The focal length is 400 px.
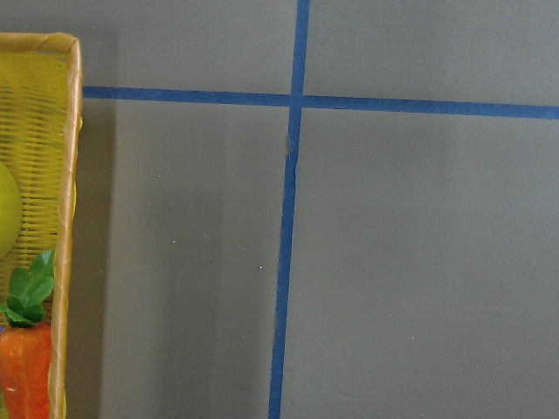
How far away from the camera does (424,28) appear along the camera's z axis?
0.33 m

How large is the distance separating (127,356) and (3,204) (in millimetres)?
163

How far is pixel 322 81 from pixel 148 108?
0.15 meters

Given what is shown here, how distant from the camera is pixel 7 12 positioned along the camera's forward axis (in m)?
0.36

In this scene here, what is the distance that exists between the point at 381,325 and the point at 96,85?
0.32m

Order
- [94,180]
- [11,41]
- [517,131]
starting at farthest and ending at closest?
1. [94,180]
2. [517,131]
3. [11,41]

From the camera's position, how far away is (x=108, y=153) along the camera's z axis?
0.35 meters

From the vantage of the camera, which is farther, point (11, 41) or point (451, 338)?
point (451, 338)

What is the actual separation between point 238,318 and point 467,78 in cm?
27.2

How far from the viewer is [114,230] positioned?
34.8 centimetres

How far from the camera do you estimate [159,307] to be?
347mm

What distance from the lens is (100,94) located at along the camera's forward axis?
1.140ft

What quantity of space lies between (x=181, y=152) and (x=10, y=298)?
180 mm

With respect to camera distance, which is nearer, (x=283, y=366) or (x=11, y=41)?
(x=11, y=41)

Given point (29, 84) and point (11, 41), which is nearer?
point (11, 41)

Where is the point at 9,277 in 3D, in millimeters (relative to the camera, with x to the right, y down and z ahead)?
(-237, 60, 351)

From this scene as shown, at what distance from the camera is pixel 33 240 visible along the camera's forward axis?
13.72 inches

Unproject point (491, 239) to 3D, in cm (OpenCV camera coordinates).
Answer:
(17.0, 2.5, 32.5)

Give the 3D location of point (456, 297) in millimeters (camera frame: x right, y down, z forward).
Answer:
(143, 72, 328)

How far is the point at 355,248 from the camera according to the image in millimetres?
334

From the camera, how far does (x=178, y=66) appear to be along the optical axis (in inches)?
13.52

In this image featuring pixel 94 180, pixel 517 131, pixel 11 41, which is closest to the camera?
pixel 11 41

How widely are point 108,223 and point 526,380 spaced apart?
1.211 feet
